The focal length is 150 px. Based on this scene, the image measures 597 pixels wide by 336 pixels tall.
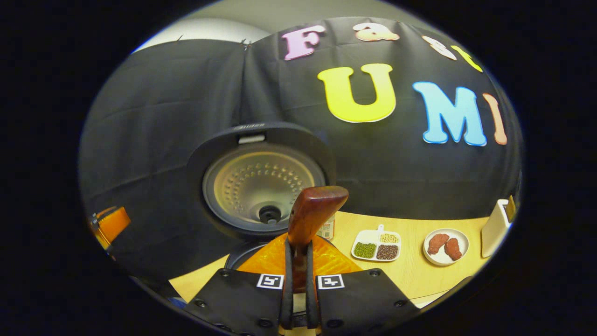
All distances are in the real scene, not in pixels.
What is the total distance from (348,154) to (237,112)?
2.354ft

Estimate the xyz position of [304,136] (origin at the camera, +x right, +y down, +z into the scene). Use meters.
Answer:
(0.005, -0.043, 0.154)

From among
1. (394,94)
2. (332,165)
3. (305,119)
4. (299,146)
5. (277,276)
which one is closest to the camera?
(277,276)

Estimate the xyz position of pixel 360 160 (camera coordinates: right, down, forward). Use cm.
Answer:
(25.6, -5.4, 59.6)

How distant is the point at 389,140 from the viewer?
51.5 cm

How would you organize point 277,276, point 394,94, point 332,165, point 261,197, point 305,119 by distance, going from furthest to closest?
point 305,119 > point 394,94 > point 261,197 > point 332,165 > point 277,276

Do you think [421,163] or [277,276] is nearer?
[277,276]

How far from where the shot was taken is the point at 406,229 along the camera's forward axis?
429 mm

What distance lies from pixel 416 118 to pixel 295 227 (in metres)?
0.65

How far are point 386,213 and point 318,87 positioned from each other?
2.399ft

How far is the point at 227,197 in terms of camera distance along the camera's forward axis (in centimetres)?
19.2

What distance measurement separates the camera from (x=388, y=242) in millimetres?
391

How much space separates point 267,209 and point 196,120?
0.74 metres

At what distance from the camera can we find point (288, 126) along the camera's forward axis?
5.76 inches

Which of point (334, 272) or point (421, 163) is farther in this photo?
point (421, 163)

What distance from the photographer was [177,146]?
1.771ft

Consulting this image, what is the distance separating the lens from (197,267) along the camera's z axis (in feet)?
1.75

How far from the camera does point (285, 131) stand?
0.15 meters

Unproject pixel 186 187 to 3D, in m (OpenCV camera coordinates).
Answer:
(-0.557, 0.085, 0.578)

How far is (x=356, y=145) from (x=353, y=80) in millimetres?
336

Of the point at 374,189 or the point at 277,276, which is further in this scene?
the point at 374,189

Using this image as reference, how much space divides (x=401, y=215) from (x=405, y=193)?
125mm

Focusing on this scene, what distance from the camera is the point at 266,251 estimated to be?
0.10 metres
